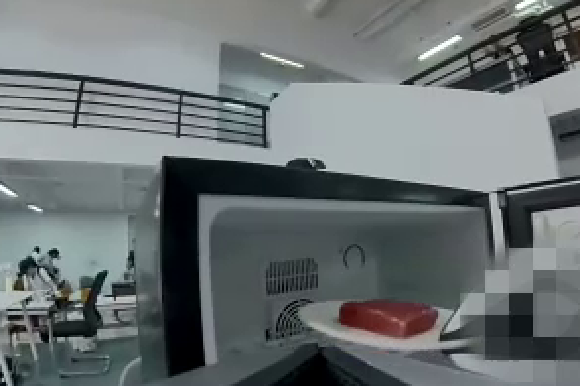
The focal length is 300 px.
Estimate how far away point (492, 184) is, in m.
2.031
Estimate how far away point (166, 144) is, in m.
3.757
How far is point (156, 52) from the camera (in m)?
3.795
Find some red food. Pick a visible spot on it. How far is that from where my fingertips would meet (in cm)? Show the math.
Where the fingertips would meet: pixel (344, 339), depth ≈ 11.0 cm
Red food: pixel (393, 320), depth ≈ 20.0 cm
Ahead = object depth − fingertip depth = 20.0 − 11.0 = 9.0 cm
Right of the fingertips ≈ 4.1 cm
Down from the fingertips ≈ 3.0 cm
Straight-line distance = √(ahead² + right² + down²) = √(9.0² + 4.1² + 3.0²) = 10.3 cm
